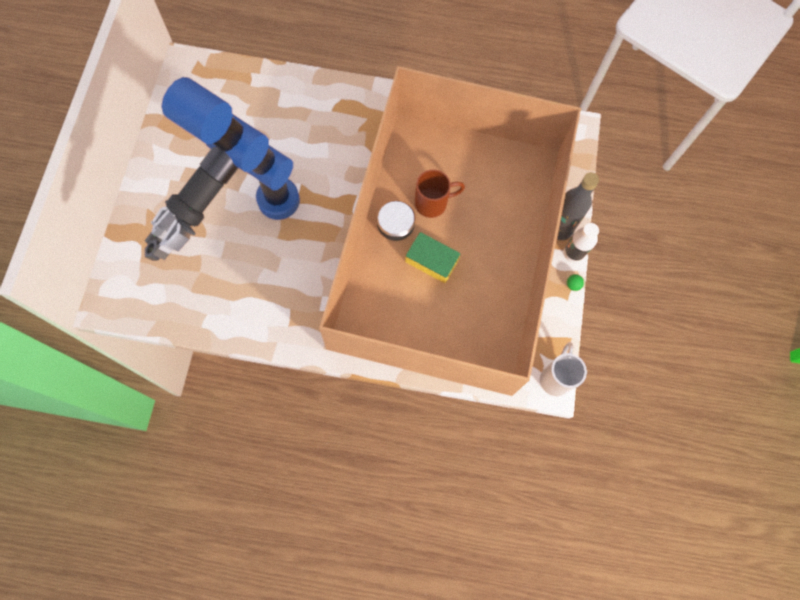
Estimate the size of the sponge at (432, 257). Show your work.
Real span ≈ 10.1 cm
Edge pixels: (412, 246), (453, 268)
Span in the image = √((453 - 412)² + (268 - 246)²) = 47 px
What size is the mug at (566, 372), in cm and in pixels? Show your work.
Real span ≈ 9.5 cm
Edge pixels: (548, 393), (579, 358)
Span in the image = √((579 - 548)² + (393 - 358)²) = 47 px
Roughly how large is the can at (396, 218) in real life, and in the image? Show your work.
Real span ≈ 8.9 cm
Edge pixels: (396, 201), (396, 240)
Span in the image = 240 - 201 = 39 px
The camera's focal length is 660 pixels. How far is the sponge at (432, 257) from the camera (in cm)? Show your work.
Distance from the camera = focal length · real span / span in the image = 660 · 10.1 / 47 = 141.8 cm
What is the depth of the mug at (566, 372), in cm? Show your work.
Distance from the camera = focal length · real span / span in the image = 660 · 9.5 / 47 = 133.4 cm
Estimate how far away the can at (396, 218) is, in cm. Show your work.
Distance from the camera = focal length · real span / span in the image = 660 · 8.9 / 39 = 150.6 cm
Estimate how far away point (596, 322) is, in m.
2.27
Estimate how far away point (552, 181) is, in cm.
153.1
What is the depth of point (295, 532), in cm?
203.9
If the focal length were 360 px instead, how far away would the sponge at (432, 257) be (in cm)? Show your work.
Distance from the camera = focal length · real span / span in the image = 360 · 10.1 / 47 = 77.4 cm
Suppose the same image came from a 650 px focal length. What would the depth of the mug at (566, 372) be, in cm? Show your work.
Distance from the camera = focal length · real span / span in the image = 650 · 9.5 / 47 = 131.4 cm
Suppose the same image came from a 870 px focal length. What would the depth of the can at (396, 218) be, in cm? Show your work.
Distance from the camera = focal length · real span / span in the image = 870 · 8.9 / 39 = 198.5 cm
